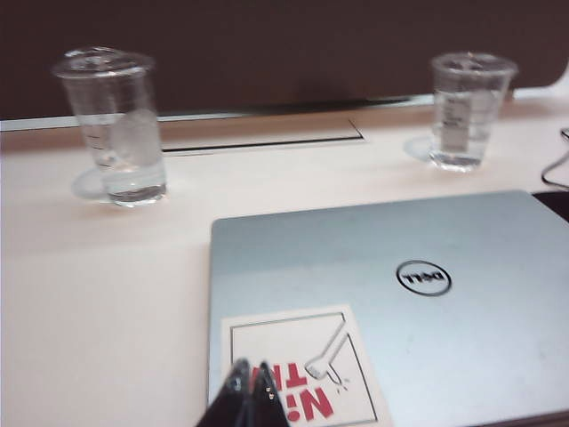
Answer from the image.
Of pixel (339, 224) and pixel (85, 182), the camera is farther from pixel (85, 182).
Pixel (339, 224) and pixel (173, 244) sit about six inches from each other.
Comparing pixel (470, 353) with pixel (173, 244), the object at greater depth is pixel (173, 244).
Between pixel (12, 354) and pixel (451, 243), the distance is fourteen inches.
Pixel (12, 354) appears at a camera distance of eleven inches.
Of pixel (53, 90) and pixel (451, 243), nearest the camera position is pixel (451, 243).
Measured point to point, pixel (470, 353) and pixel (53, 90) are twenty-seven inches apart.
